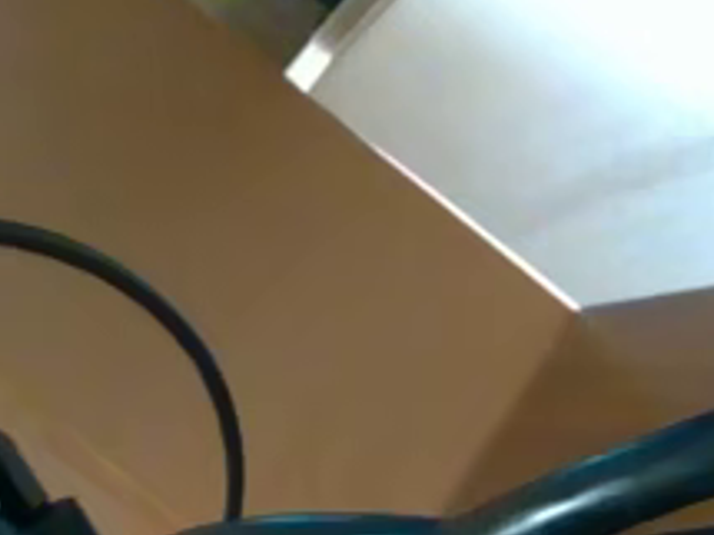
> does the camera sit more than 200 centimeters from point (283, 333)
no
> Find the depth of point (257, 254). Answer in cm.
106.0 centimeters or so.
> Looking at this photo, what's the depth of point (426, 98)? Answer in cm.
95.8 centimeters, roughly.
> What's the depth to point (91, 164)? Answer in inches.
Point (91, 164) sits about 40.3 inches away.
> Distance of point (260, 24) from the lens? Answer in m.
Looks like 1.132 meters.
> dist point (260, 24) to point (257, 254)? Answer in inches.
Approximately 9.8 inches.
